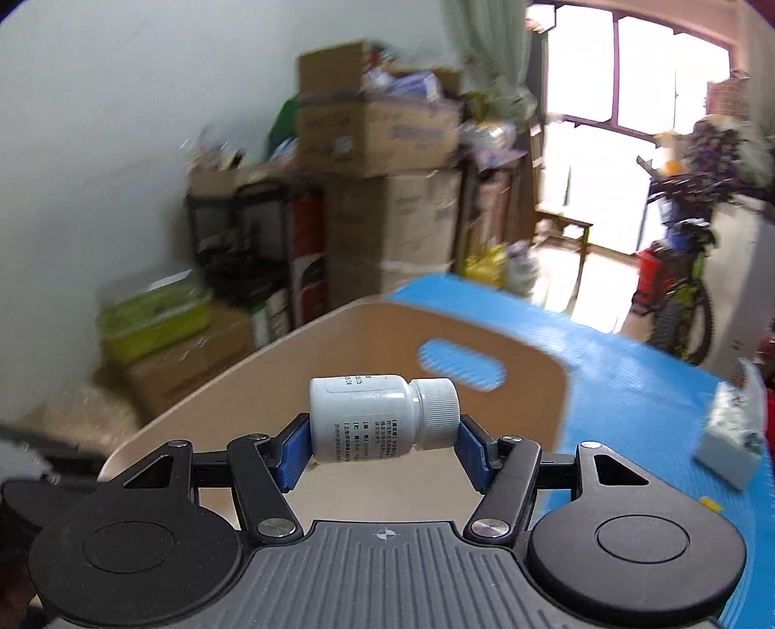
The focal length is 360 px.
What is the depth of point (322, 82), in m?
0.76
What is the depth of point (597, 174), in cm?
237.4
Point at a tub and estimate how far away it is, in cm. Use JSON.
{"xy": [338, 349], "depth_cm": 31.8}
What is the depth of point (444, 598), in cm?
4.2
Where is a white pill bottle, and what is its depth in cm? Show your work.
Location: (382, 418)
Edges: (310, 421), (460, 413)
Span in pixels = √((460 - 310)² + (421 - 413)²) = 150 px
Physical span ≈ 5.1 cm
Depth = focal length · physical span / span in pixels = 360 · 5.1 / 150 = 12.2 cm
